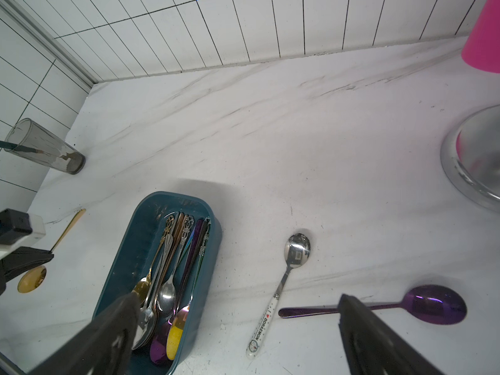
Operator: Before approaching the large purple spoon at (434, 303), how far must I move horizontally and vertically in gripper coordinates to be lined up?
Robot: 22.1 centimetres right / 12.7 centimetres down
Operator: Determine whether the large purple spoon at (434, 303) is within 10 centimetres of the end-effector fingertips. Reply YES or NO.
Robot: NO
